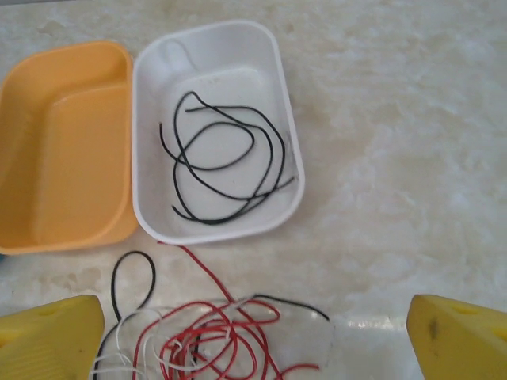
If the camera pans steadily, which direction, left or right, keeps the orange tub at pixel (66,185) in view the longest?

left

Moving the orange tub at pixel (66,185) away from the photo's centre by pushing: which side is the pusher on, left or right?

right

